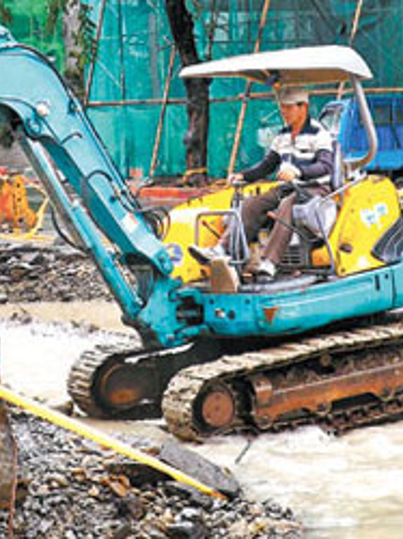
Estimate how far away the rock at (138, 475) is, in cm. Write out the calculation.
Endpoints: (107, 464), (170, 479)
Actual span ≈ 32.8 cm
Span in pixels = √((170 - 107)² + (479 - 464)²) = 65 px
Focal length ≈ 1300 px
Depth = focal length · actual span / span in pixels = 1300 · 32.8 / 65 = 656.0 cm
